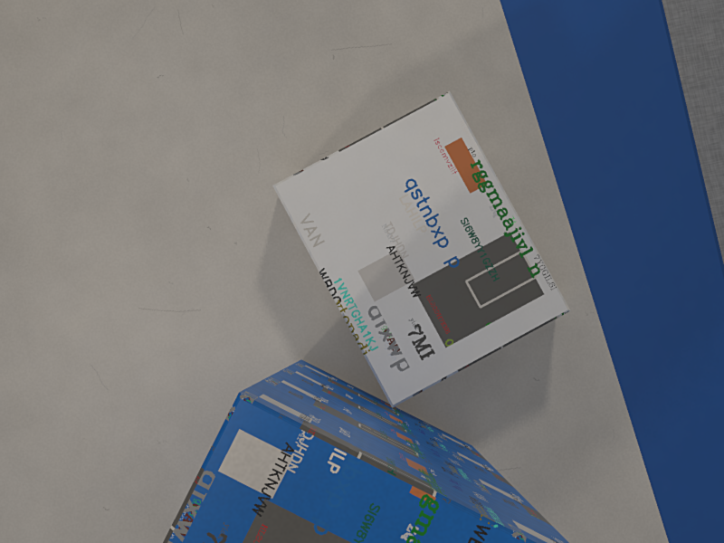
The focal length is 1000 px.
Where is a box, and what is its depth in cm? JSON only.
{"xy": [421, 249], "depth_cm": 34.6}
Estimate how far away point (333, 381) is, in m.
0.34
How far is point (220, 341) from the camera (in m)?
0.37
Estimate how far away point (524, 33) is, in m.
0.38
